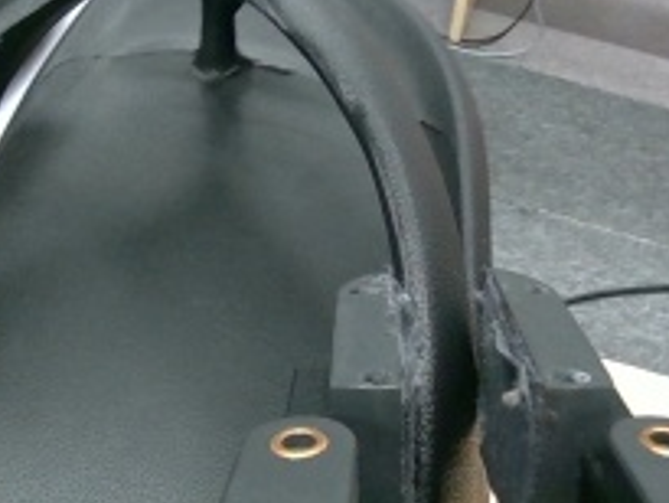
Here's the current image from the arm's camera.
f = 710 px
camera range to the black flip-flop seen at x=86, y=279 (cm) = 17.8
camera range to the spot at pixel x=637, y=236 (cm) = 124.4
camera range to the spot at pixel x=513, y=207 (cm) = 127.7
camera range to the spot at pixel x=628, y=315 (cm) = 114.5
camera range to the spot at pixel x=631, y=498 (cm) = 6.4
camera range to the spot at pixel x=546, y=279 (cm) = 118.3
